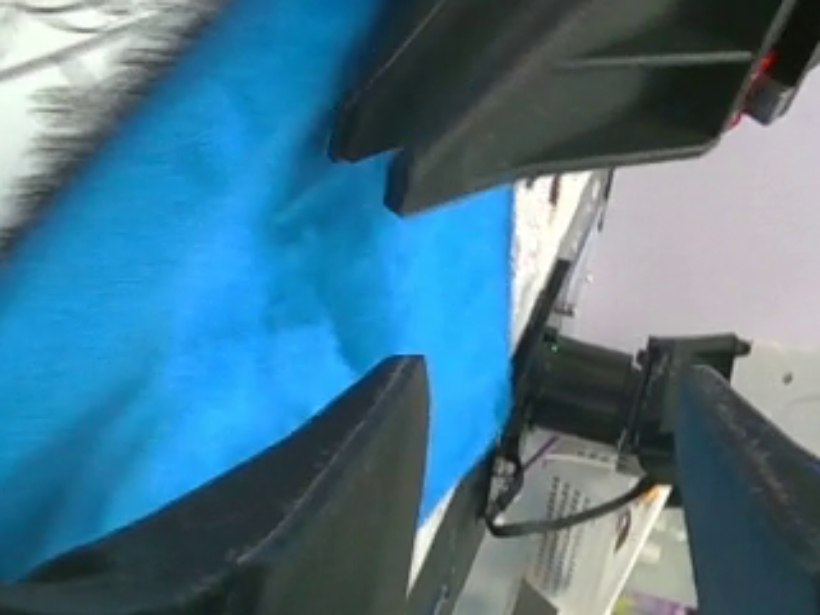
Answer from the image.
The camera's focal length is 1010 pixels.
The left/right displacement of the blue cloth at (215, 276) relative to the tool tip is 5.3 centimeters left.
Counting only the direction the gripper points, the blue cloth is ahead of the jaw tips by 1.7 centimeters.
